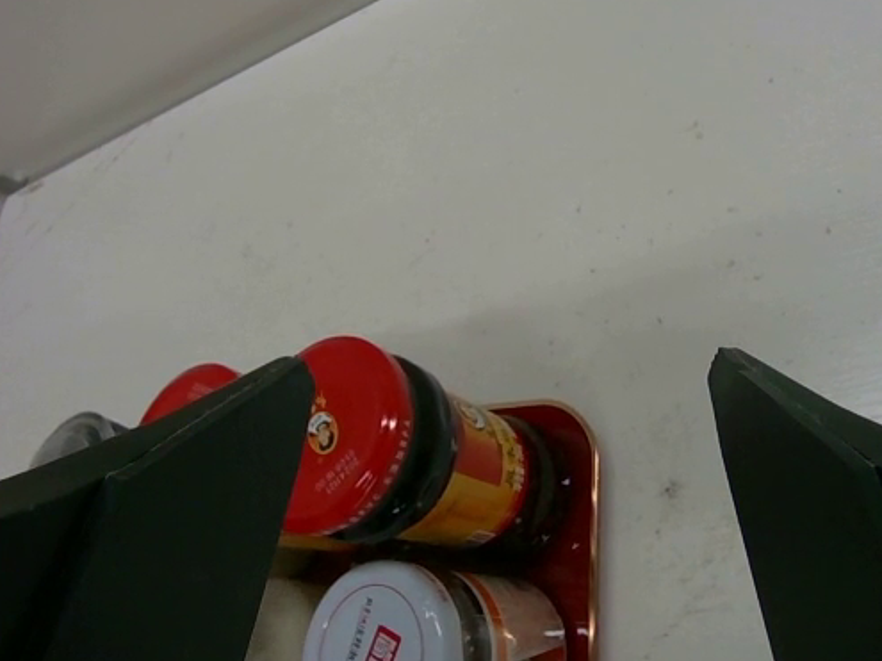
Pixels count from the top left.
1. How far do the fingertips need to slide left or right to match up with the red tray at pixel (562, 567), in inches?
right by 0.7 inches
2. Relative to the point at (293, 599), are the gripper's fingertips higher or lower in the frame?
higher
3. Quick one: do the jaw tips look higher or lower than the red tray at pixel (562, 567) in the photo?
higher
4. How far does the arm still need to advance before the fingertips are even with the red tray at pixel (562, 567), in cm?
2.0 centimetres
